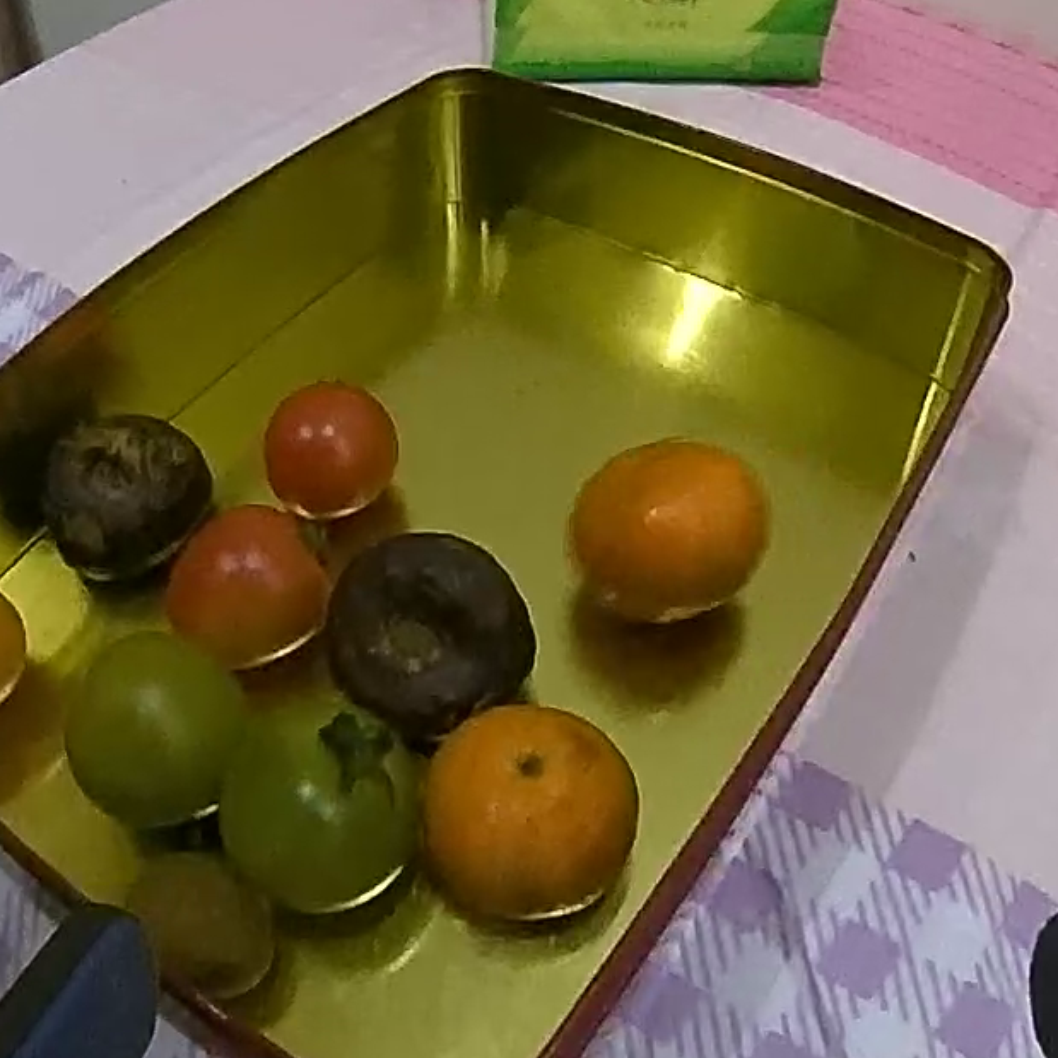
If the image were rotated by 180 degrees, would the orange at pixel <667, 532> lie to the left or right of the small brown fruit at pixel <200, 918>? left
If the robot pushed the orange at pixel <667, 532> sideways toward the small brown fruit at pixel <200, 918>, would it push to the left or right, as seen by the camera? left
